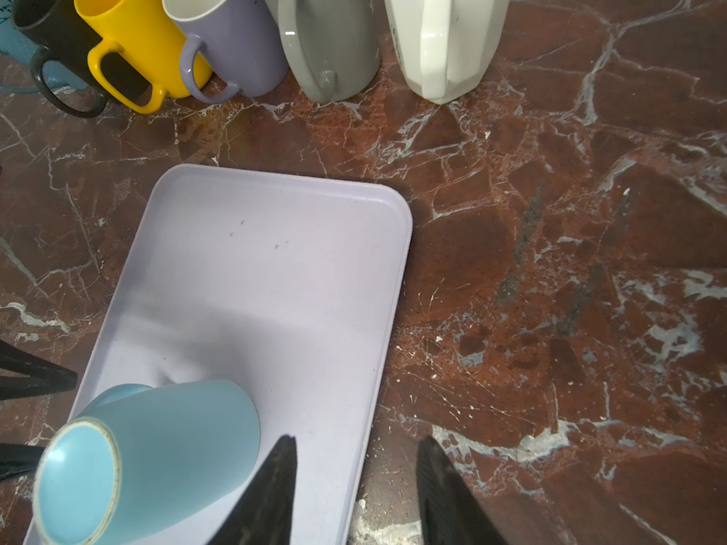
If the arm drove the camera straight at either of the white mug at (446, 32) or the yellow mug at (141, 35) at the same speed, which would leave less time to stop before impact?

the white mug

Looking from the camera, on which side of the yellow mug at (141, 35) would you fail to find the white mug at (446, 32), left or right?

left

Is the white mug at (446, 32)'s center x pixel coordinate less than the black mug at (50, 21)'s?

no

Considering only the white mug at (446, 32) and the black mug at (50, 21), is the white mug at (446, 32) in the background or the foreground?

the foreground

